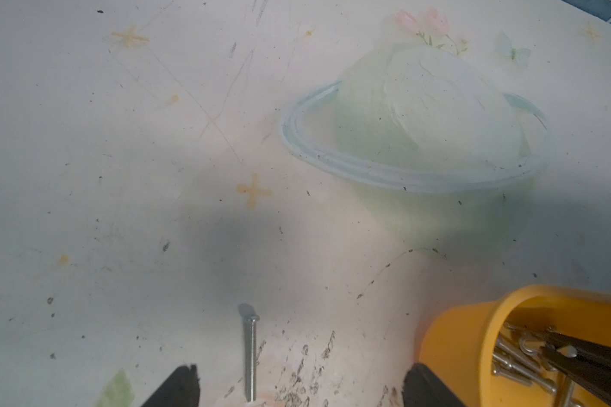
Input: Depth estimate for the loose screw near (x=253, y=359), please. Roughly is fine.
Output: around 17 cm
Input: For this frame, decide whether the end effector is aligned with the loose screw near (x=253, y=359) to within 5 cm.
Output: no
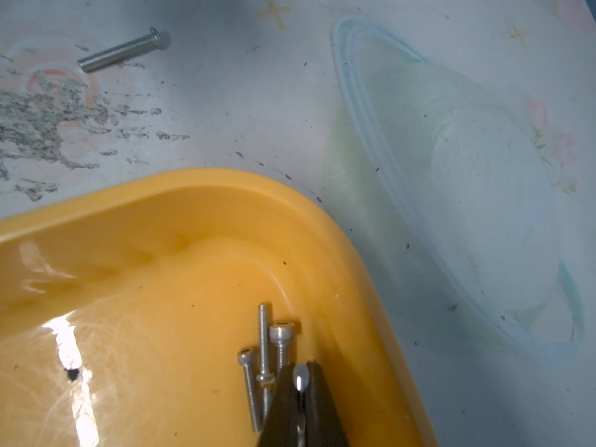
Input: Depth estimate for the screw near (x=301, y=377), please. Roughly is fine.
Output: around 9 cm
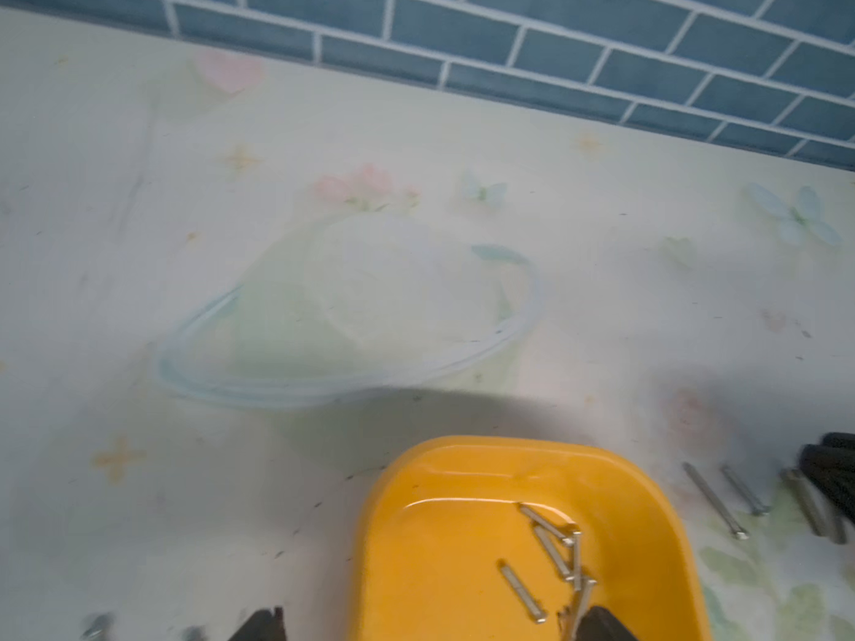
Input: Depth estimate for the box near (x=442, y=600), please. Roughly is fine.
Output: around 23 cm
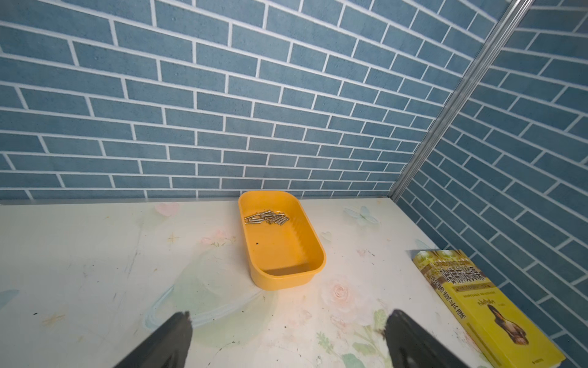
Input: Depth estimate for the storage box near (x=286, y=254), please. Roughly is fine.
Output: around 50 cm
